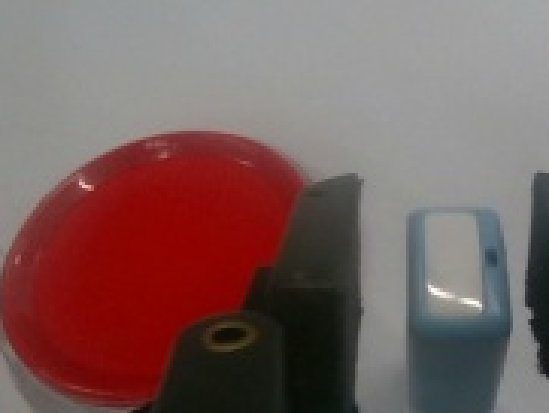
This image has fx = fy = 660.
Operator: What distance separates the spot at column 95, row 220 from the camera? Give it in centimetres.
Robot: around 17.6 cm
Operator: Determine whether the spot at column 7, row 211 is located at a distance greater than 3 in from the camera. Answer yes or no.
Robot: yes
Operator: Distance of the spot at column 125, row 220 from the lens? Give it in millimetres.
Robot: around 175 mm
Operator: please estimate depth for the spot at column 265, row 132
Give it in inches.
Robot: around 8.0 in
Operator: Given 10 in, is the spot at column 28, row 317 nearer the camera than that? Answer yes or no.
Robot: yes
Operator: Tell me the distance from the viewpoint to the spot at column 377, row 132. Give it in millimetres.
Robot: around 195 mm
